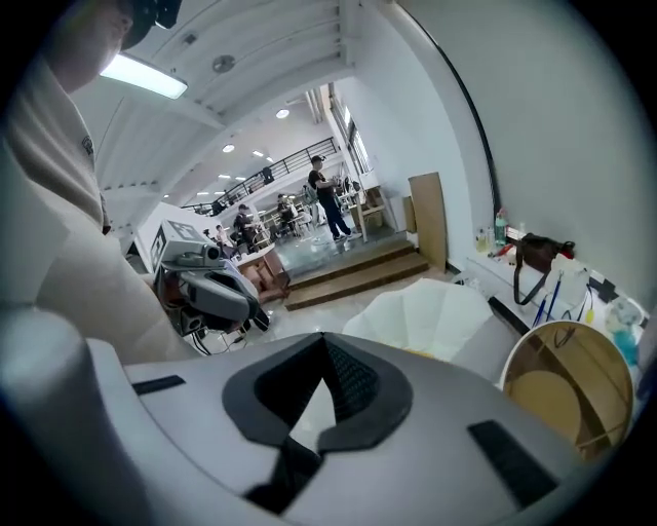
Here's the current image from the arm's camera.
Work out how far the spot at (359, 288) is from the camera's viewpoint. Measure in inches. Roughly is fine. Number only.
68
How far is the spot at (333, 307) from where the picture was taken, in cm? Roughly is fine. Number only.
167
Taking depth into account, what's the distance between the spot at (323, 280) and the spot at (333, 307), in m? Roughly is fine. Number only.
0.48
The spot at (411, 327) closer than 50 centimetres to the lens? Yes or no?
no
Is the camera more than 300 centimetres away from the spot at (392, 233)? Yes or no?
no
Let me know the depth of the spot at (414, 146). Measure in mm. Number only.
1263
